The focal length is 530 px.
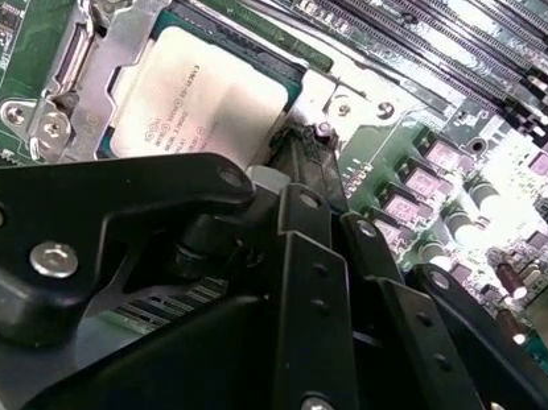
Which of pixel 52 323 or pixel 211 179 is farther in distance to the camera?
pixel 211 179

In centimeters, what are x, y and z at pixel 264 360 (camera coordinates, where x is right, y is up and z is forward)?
(-0.1, -2.2, 7.3)

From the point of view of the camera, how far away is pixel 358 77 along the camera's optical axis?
0.149 m

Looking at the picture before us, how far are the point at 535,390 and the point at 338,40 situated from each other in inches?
3.83

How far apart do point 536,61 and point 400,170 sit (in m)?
0.049

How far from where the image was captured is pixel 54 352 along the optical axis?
2.85 inches

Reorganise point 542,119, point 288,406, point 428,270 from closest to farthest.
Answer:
point 288,406 < point 428,270 < point 542,119

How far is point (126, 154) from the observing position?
0.153 metres

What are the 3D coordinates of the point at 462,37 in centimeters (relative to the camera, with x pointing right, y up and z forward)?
(5.2, 4.6, 14.3)

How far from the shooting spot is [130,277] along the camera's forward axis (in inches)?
3.99

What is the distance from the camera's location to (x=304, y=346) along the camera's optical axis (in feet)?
0.242

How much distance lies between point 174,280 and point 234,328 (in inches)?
1.19

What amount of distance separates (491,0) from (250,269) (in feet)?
0.321

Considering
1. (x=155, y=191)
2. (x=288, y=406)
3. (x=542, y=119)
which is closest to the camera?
(x=288, y=406)

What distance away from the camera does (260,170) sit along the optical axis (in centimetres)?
13.5

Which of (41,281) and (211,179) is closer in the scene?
(41,281)

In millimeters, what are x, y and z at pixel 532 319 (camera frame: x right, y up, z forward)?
(94, -42, 191)

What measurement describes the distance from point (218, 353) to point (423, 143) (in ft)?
0.354

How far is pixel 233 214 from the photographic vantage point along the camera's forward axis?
0.360 feet

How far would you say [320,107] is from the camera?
0.149 m

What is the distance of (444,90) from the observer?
0.152 metres

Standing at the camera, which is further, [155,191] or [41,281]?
[155,191]
